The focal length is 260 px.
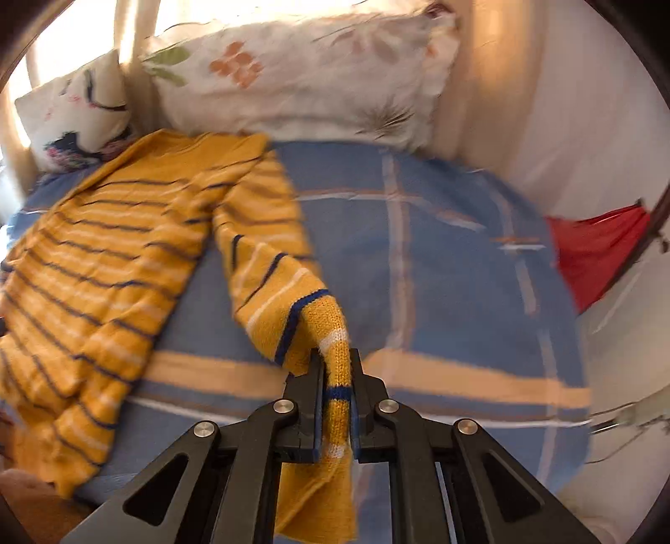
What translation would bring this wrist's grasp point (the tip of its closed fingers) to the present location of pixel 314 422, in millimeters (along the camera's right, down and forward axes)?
(-7, 6, -56)

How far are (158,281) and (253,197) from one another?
130 mm

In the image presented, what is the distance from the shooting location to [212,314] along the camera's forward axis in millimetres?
185

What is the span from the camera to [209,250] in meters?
0.218

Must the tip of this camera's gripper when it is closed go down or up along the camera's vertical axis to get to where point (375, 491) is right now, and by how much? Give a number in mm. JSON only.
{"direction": "down", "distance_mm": 94}

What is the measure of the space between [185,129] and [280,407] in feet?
1.562

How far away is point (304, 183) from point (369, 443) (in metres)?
0.271

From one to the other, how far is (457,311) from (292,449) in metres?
0.187

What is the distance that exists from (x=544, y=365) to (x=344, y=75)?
1.383 ft

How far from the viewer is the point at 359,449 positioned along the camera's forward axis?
0.215 feet

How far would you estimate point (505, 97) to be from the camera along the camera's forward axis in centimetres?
25.6

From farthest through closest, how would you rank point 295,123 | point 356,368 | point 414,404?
point 295,123
point 414,404
point 356,368

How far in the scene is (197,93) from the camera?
0.884 feet

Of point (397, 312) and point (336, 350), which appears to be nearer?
point (336, 350)

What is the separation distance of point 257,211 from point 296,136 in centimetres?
19.0

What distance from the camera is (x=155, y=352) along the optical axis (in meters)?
0.157

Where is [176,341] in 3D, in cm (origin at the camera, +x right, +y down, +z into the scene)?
(-11.9, 4.1, 16.8)

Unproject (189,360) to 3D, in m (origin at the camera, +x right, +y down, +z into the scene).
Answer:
(-0.104, 0.053, 0.163)

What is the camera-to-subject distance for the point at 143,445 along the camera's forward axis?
0.394 feet

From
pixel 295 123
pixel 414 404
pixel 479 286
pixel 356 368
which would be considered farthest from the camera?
pixel 295 123

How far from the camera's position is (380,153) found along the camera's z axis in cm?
32.2

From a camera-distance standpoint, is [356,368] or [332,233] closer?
[356,368]

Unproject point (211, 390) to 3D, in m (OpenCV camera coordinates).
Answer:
(-0.083, 0.071, 0.154)

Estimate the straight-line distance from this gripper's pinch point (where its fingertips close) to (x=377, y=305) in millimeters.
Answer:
80

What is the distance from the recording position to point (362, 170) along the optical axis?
0.972 ft

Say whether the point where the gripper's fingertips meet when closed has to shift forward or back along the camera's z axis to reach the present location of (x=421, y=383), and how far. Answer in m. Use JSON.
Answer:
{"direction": "forward", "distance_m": 0.041}
